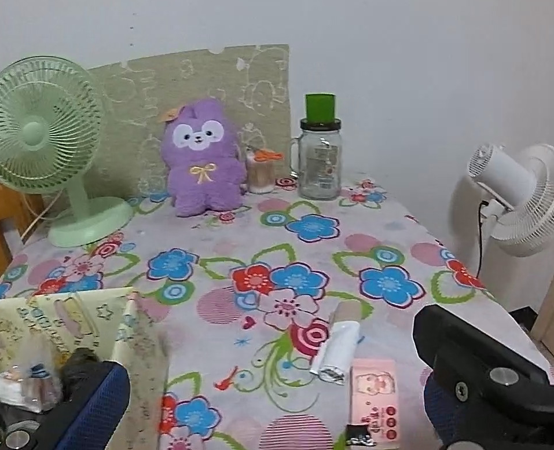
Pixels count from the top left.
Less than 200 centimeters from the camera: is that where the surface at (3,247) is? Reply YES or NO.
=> YES
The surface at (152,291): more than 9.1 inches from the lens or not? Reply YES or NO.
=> YES
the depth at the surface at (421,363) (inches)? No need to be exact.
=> 12 inches
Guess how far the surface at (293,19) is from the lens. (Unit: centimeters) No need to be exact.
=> 62 centimeters
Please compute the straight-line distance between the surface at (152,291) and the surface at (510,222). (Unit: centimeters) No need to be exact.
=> 76 centimeters
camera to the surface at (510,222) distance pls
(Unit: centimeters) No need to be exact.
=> 70 centimeters
